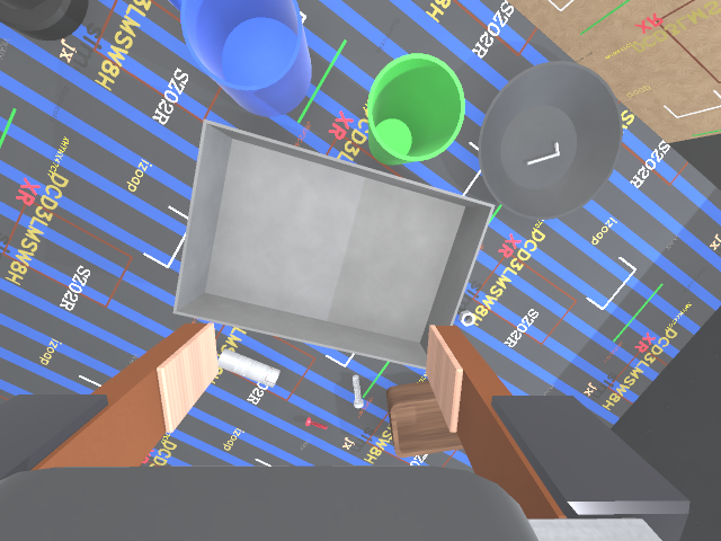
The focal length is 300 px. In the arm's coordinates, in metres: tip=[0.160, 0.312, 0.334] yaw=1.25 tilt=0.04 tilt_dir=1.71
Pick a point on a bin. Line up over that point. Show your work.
Bin: pixel (323, 248)
Where the gripper would land: (336, 249)
Gap right in the image ~ -0.014 m
Gap up in the image ~ 0.001 m
Image right, in the arm's axes = (cos(yaw), sin(yaw)) = (cos(1.25), sin(1.25)) = (0.315, 0.949)
Image up, in the arm's axes = (-sin(yaw), cos(yaw)) = (-0.949, 0.315)
Move = gap right * image right + gap up * image up = -0.014 * (0.315, 0.949) + 0.001 * (-0.949, 0.315) = (-0.005, -0.013) m
Target = tip + move = (0.160, 0.312) + (-0.005, -0.013) = (0.155, 0.299) m
Distance to move = sqrt((-0.005)**2 + (-0.013)**2) = 0.014 m
Lined up before moving (within 0.02 m)? 0.014 < 0.02, so yes
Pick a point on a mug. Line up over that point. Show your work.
Mug: pixel (250, 50)
Where the gripper would land: (336, 249)
Gap right in the image ~ -0.083 m
Gap up in the image ~ 0.195 m
Image right, in the arm's axes = (cos(yaw), sin(yaw)) = (cos(1.25), sin(1.25)) = (0.315, 0.949)
Image up, in the arm's axes = (-sin(yaw), cos(yaw)) = (-0.949, 0.315)
Move = gap right * image right + gap up * image up = -0.083 * (0.315, 0.949) + 0.195 * (-0.949, 0.315) = (-0.211, -0.017) m
Target = tip + move = (0.160, 0.312) + (-0.211, -0.017) = (-0.051, 0.295) m
Distance to move = sqrt((-0.211)**2 + (-0.017)**2) = 0.212 m
Lined up before moving (within 0.02 m)? 0.212 >= 0.02, so no
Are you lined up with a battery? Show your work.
Battery: pixel (248, 367)
Where the gripper would land: (336, 249)
Gap right in the image ~ -0.100 m
Gap up in the image ~ -0.137 m
Image right, in the arm's axes = (cos(yaw), sin(yaw)) = (cos(1.25), sin(1.25)) = (0.315, 0.949)
Image up, in the arm's axes = (-sin(yaw), cos(yaw)) = (-0.949, 0.315)
Move = gap right * image right + gap up * image up = -0.100 * (0.315, 0.949) + (-0.137) * (-0.949, 0.315) = (0.099, -0.138) m
Target = tip + move = (0.160, 0.312) + (0.099, -0.138) = (0.259, 0.174) m
Distance to move = sqrt(0.099**2 + (-0.138)**2) = 0.170 m
Lined up (within 0.02 m)? 0.170 >= 0.02, so no
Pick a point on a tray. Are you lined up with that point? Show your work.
Tray: pixel (418, 422)
Where the gripper would land: (336, 249)
Gap right in the image ~ 0.108 m
Gap up in the image ~ -0.227 m
Image right, in the arm's axes = (cos(yaw), sin(yaw)) = (cos(1.25), sin(1.25)) = (0.315, 0.949)
Image up, in the arm's axes = (-sin(yaw), cos(yaw)) = (-0.949, 0.315)
Move = gap right * image right + gap up * image up = 0.108 * (0.315, 0.949) + (-0.227) * (-0.949, 0.315) = (0.249, 0.031) m
Target = tip + move = (0.160, 0.312) + (0.249, 0.031) = (0.409, 0.343) m
Distance to move = sqrt(0.249**2 + 0.031**2) = 0.251 m
Lined up (within 0.02 m)? 0.251 >= 0.02, so no
